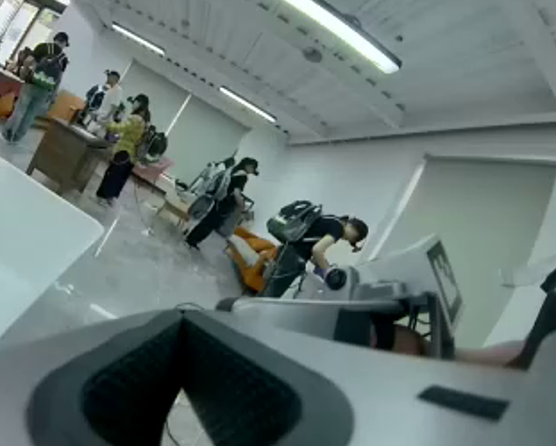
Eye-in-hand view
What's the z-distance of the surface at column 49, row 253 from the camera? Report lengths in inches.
Roughly 37.4 inches.
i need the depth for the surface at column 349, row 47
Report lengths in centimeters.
Roughly 244.9 centimeters from the viewpoint.
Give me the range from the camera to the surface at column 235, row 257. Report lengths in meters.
It's about 4.013 meters away.
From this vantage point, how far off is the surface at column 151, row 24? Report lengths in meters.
The camera is 3.303 meters from the surface at column 151, row 24.
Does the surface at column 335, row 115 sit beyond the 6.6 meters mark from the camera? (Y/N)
N.
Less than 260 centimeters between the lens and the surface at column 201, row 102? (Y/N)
N.
